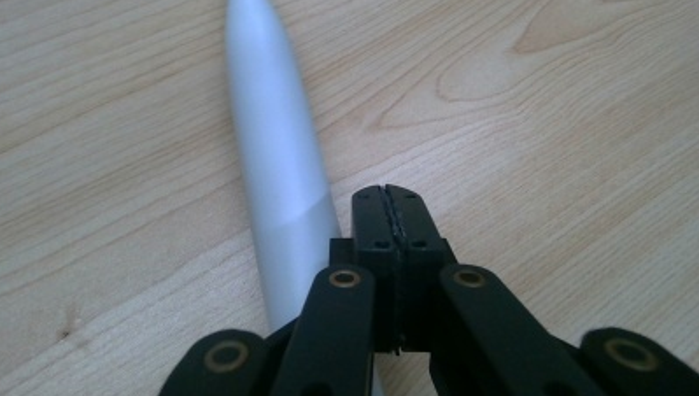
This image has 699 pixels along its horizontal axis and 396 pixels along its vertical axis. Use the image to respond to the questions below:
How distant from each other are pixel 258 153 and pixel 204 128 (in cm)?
2.9

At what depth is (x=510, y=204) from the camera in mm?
135

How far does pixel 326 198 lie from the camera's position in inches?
4.06

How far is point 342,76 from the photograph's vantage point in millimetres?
147

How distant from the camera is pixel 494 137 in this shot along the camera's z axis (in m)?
0.144

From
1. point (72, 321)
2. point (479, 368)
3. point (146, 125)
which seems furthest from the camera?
point (146, 125)

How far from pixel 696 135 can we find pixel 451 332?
155 mm

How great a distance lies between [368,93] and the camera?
145 mm

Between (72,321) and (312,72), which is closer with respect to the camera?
(72,321)

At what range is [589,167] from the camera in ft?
0.470

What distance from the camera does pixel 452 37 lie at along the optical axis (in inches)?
6.23

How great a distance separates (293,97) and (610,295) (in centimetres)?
12.5

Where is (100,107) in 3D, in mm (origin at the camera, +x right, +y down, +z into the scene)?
(-89, -32, 134)

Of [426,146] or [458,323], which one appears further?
[426,146]

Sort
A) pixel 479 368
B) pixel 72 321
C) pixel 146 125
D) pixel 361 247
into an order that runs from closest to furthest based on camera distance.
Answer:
pixel 479 368, pixel 361 247, pixel 72 321, pixel 146 125

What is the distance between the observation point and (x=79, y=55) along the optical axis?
0.140 metres

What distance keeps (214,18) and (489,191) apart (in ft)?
0.415

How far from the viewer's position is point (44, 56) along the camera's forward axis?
0.455 ft

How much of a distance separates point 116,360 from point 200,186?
5.7 centimetres

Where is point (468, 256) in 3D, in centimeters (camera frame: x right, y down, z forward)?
(4.0, 2.0, 12.7)

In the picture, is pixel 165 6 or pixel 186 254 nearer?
pixel 186 254

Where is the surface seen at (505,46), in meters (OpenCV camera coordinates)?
(0.065, -0.064, 0.159)

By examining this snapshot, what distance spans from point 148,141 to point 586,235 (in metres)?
0.157
